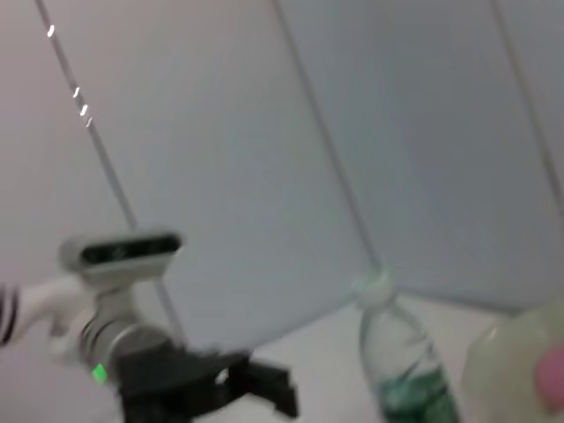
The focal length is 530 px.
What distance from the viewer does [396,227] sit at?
0.84m

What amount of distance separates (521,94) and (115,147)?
562mm

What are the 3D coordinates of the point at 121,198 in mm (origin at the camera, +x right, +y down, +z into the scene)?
(-252, -21, 809)

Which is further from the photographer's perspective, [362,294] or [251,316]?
[251,316]

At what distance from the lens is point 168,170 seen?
834 millimetres

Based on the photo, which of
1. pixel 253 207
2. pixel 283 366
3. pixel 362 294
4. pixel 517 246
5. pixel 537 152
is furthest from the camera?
pixel 253 207

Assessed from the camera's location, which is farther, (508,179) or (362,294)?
(508,179)

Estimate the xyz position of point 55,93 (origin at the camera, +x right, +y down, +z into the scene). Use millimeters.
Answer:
(-337, -173, 783)

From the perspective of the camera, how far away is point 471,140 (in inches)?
24.78

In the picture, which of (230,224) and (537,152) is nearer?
(537,152)

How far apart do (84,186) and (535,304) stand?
0.63 meters

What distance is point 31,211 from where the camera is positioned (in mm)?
768

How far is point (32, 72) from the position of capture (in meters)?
0.77

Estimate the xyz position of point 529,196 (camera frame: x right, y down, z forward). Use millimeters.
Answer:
(264, -18, 589)

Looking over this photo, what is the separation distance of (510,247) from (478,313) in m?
0.12

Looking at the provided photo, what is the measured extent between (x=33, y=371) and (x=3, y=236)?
197mm

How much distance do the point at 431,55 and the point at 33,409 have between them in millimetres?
723

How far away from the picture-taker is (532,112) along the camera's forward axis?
542 millimetres

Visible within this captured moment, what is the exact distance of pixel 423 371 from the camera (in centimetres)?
39.8

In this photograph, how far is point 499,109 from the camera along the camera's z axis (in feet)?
1.89

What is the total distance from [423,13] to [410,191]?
252mm

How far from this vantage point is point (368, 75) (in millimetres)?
749

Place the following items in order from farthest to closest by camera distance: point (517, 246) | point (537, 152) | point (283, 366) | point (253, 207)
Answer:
1. point (253, 207)
2. point (283, 366)
3. point (517, 246)
4. point (537, 152)
